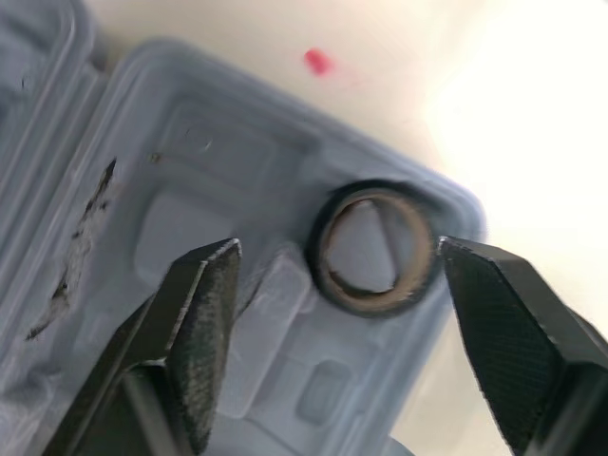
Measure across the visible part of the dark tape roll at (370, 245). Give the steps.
Actual size ≈ 4.3 cm
Edges: (370, 180), (370, 316)
Size in pixels = 316 - 180 = 136 px
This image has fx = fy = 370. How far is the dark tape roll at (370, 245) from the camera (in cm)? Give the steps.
Depth = focal length * actual size / size in pixels = 370 * 4.3 / 136 = 11.7 cm
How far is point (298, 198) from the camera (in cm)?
11.7
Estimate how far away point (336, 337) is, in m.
0.121
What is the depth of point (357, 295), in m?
0.117
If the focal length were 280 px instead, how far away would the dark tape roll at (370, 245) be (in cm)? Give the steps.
Depth = focal length * actual size / size in pixels = 280 * 4.3 / 136 = 8.9 cm
